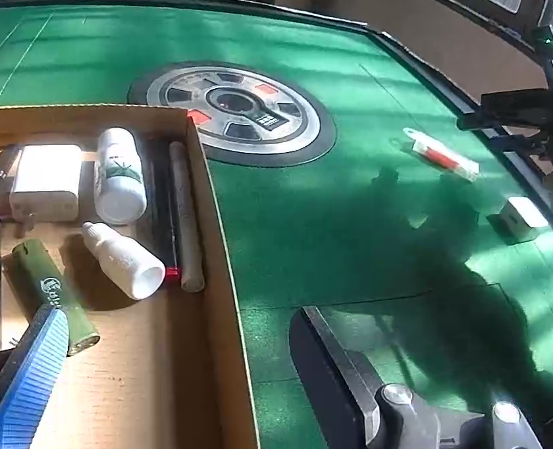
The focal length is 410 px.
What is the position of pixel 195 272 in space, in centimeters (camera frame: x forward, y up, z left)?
(23.7, -2.9, 4.8)

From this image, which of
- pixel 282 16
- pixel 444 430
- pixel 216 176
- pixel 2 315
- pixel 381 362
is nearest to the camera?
pixel 444 430

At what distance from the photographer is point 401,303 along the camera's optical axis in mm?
284

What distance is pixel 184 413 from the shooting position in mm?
183

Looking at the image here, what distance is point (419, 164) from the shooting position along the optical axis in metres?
0.445

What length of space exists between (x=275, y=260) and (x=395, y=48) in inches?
27.19

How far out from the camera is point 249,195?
32.4cm

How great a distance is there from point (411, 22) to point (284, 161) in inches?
62.12

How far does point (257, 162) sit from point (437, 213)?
0.610 ft

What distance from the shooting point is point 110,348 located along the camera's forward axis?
194 millimetres

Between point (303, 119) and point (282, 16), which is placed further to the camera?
point (282, 16)

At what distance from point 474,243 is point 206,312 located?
0.902 ft

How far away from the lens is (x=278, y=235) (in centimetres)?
30.1

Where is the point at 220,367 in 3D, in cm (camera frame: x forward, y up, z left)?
(20.0, -7.4, 2.7)

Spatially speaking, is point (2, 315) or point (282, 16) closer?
point (2, 315)

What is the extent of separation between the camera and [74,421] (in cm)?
16.0

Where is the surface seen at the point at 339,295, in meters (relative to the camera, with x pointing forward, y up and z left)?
(0.274, -0.048, -0.044)

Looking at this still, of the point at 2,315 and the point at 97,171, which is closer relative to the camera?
the point at 2,315

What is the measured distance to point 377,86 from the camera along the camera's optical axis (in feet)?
1.950

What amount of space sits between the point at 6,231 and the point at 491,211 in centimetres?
46.9

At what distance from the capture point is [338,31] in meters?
0.797

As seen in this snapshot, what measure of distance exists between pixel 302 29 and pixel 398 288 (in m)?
0.610

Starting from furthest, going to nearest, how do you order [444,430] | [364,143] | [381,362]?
[364,143], [381,362], [444,430]
